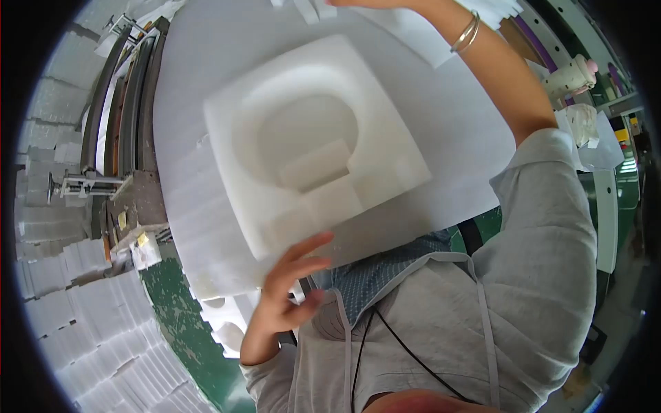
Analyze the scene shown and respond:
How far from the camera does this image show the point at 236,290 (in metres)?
0.377

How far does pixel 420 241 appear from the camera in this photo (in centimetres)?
45.9

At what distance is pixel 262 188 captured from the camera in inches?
10.02

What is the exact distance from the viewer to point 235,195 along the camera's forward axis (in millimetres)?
257

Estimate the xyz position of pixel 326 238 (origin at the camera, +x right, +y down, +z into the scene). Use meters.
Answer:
(-0.010, 0.027, 0.221)

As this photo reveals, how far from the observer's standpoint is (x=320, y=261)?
19.6cm

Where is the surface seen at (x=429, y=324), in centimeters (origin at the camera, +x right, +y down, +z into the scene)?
(8.3, 9.9, 15.6)

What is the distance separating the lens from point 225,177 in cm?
25.8

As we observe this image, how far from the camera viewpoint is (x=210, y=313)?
30.61 inches

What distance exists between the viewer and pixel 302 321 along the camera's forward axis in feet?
0.678

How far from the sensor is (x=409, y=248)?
430mm
